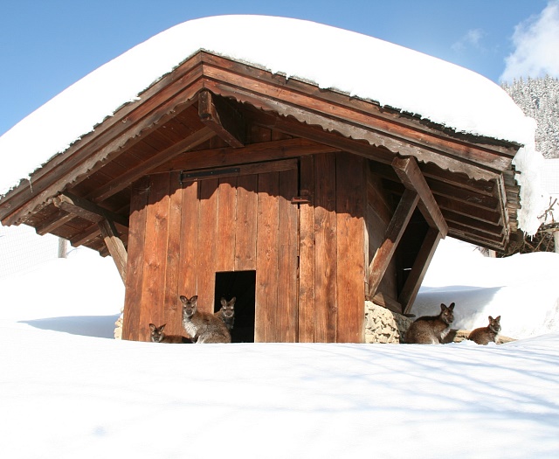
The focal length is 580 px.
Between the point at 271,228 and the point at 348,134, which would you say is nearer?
the point at 348,134

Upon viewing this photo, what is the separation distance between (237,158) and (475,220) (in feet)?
12.9

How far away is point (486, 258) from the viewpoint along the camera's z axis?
20984 mm

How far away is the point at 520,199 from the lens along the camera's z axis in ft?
23.9

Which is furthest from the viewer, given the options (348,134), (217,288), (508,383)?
(217,288)

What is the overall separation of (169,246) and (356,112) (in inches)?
148

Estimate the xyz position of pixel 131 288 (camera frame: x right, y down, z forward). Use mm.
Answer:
(-2348, 928, 9172)

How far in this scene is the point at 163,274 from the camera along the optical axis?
8.98 meters

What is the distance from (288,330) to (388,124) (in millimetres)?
3086

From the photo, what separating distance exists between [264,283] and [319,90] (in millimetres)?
2828

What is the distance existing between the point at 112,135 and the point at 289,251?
9.82 ft

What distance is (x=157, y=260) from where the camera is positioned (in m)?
9.08

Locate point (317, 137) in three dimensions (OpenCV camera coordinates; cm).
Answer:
(54, -129, 816)

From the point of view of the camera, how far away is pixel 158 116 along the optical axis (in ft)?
26.0

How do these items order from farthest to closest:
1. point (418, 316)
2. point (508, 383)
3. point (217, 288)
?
point (217, 288)
point (418, 316)
point (508, 383)

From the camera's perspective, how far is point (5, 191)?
8.54 m

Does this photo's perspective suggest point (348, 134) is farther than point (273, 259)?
No

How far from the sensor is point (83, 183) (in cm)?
929

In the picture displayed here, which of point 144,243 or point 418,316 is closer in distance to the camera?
point 144,243

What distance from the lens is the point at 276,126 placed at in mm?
8570

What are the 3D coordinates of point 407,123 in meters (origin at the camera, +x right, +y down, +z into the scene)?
(1.49, -1.23, 6.71)

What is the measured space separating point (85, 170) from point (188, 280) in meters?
2.20

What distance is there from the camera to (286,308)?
26.4 ft
